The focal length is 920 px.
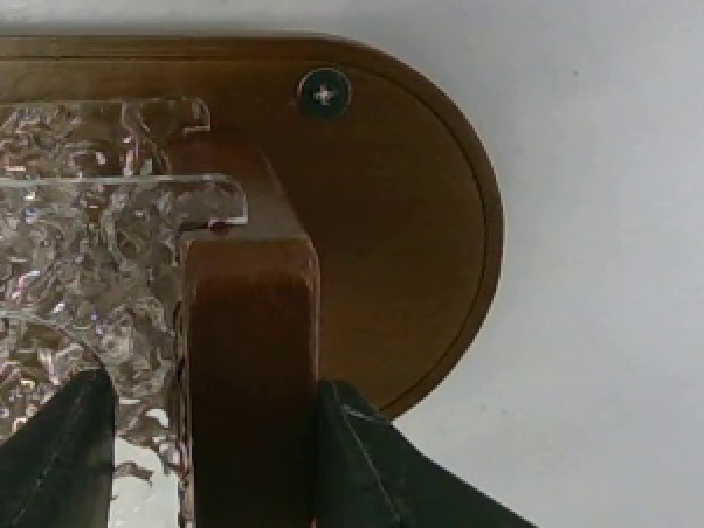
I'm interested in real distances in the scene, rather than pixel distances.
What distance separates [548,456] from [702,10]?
0.129 m

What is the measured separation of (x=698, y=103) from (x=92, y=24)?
0.154 meters

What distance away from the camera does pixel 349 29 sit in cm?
22.1

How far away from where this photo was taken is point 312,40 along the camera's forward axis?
196 mm

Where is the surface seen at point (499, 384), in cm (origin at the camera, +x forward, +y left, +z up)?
(26.6, -4.1, -3.4)

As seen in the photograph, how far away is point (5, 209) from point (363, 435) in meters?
0.071

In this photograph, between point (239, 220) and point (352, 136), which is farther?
point (352, 136)

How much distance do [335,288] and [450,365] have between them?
0.036 meters

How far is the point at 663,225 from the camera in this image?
26.0cm

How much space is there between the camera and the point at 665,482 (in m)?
0.293

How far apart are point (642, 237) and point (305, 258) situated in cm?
15.4

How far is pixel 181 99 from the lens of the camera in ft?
0.632

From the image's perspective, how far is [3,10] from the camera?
20.1cm

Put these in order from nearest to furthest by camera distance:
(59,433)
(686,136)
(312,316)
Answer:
(59,433) < (312,316) < (686,136)

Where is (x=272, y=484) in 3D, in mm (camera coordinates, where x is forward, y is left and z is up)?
(135, 12, -33)

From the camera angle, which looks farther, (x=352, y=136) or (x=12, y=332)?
(x=352, y=136)

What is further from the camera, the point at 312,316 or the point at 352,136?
the point at 352,136

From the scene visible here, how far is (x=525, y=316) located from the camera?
260mm

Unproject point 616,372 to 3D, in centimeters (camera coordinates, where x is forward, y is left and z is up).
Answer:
(27.4, -7.4, -3.1)

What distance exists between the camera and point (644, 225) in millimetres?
259

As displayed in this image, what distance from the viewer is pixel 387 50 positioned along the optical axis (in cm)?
22.5

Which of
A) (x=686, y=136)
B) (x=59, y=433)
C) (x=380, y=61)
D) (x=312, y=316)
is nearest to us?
(x=59, y=433)
